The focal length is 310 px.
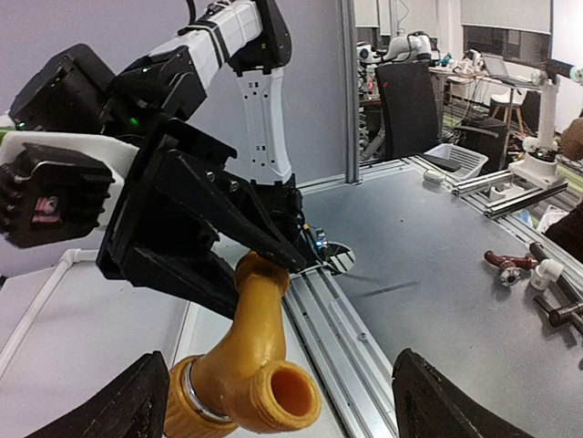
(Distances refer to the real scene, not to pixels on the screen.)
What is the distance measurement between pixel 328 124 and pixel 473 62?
2326mm

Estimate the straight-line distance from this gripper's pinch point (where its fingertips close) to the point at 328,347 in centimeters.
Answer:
36.0

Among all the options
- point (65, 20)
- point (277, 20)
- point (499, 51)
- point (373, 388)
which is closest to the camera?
point (373, 388)

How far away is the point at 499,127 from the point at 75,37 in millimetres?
2689

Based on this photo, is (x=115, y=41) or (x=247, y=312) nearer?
(x=247, y=312)

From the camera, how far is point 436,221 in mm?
646

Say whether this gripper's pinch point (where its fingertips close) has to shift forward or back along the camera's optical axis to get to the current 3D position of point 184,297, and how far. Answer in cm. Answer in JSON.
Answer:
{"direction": "forward", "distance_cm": 5.1}

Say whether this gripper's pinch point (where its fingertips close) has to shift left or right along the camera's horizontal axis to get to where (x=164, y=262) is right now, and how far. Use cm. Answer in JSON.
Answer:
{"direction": "left", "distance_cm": 6.1}

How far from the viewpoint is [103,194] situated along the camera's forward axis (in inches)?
4.95

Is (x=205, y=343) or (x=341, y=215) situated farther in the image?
(x=341, y=215)

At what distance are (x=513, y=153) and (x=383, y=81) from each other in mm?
2135

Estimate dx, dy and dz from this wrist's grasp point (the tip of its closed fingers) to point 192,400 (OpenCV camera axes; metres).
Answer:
(-0.035, 0.019, 0.007)

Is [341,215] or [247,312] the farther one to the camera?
[341,215]

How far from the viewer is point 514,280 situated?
431 millimetres

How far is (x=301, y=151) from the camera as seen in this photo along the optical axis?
76.3cm

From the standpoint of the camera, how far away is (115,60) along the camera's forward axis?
1.691 ft

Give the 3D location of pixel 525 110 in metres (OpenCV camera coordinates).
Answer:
(3.302, -1.400, 3.203)

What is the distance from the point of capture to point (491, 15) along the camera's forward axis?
3.661 meters

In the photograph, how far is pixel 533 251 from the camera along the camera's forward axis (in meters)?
0.481

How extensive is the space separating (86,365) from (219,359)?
47.7 centimetres

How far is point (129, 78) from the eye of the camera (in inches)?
7.80

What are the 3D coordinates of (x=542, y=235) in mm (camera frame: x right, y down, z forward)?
(587, 51, 534)

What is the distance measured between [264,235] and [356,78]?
26.43 inches

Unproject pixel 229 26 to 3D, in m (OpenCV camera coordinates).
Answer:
(-0.065, -0.218, 0.316)

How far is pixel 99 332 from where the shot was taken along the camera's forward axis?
46.8 centimetres

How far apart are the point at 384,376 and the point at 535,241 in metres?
0.477

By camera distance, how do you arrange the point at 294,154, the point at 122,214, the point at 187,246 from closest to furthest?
the point at 122,214
the point at 187,246
the point at 294,154
